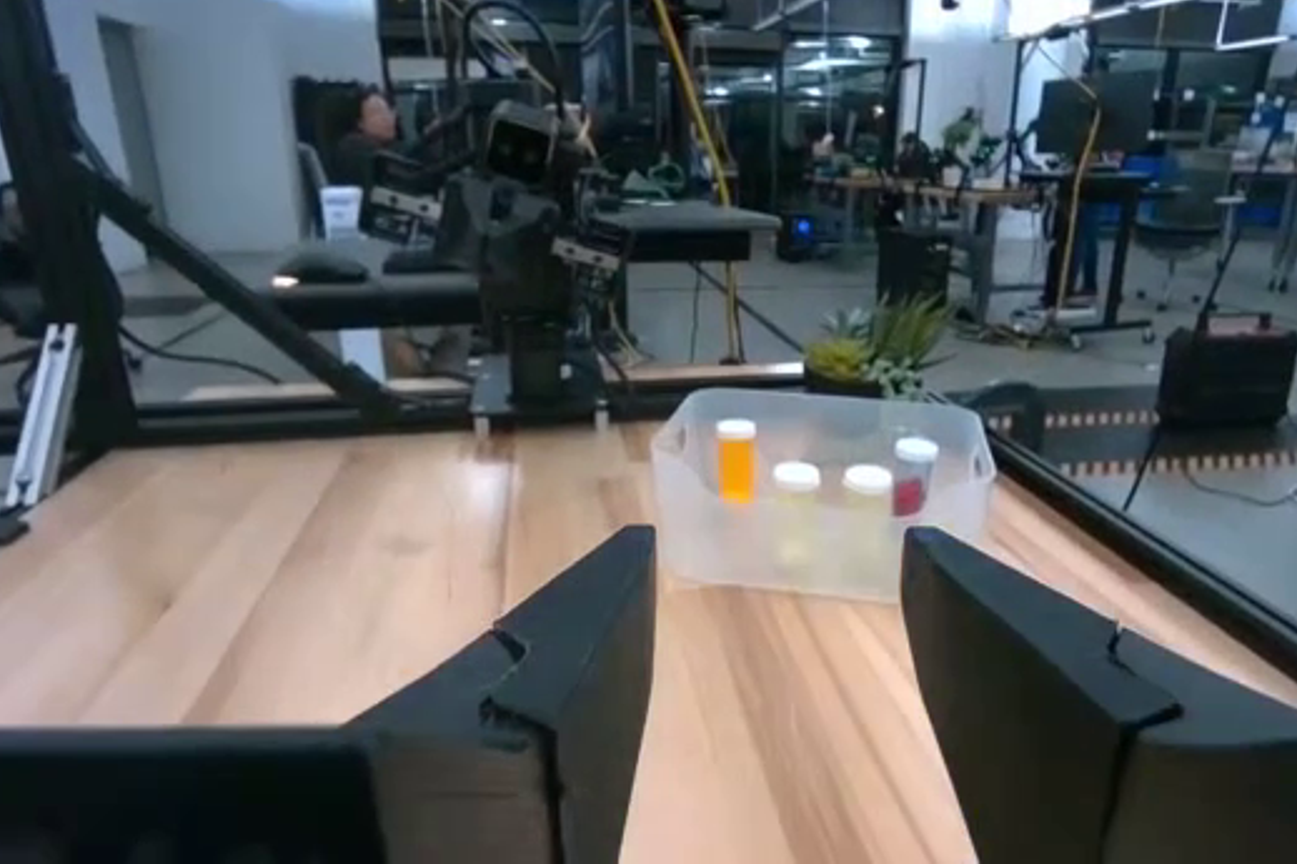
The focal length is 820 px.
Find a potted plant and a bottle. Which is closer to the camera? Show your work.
Potted plant: at (872, 359), depth ~ 72.2 cm
Bottle: at (737, 429), depth ~ 55.1 cm
Depths: 55.1 < 72.2
Answer: bottle
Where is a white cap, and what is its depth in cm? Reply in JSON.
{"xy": [865, 479], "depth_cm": 47.4}
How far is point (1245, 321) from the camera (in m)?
3.372
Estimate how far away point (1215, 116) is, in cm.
469.5
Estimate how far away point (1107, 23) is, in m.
4.739
